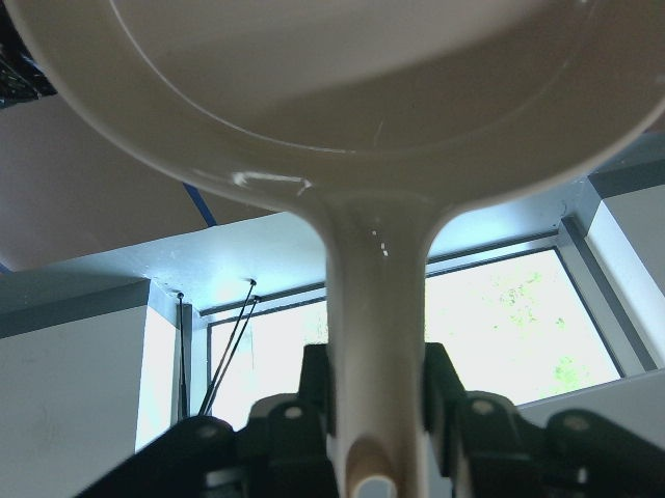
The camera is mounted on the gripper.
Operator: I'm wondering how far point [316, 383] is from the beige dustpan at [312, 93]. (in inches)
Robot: around 4.5 inches
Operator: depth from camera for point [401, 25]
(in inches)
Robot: around 7.4 inches
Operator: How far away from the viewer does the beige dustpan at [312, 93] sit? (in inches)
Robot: around 7.5 inches
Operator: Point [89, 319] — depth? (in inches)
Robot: around 73.0 inches
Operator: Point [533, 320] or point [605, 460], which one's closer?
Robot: point [605, 460]
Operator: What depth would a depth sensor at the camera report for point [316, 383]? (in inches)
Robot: around 4.9 inches
